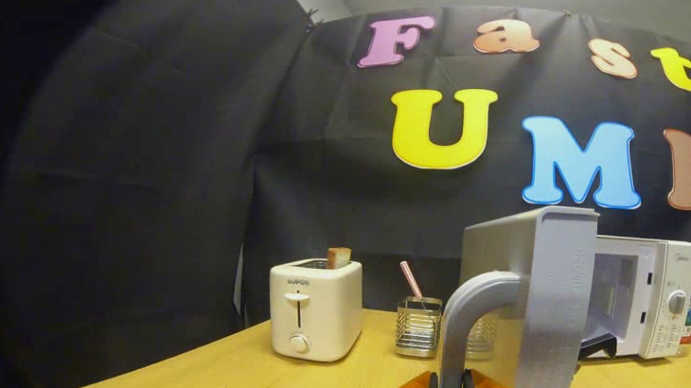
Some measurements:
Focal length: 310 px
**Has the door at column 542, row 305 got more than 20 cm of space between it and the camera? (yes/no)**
no

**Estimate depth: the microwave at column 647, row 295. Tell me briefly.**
Depth: 28.7 cm.

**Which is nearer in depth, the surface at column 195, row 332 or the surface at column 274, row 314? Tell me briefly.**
The surface at column 274, row 314 is closer to the camera.

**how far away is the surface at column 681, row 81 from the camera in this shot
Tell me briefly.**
56.0 cm from the camera.

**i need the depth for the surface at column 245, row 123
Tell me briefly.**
98.6 cm or so.

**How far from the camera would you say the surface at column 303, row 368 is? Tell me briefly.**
It's about 39.7 cm away.

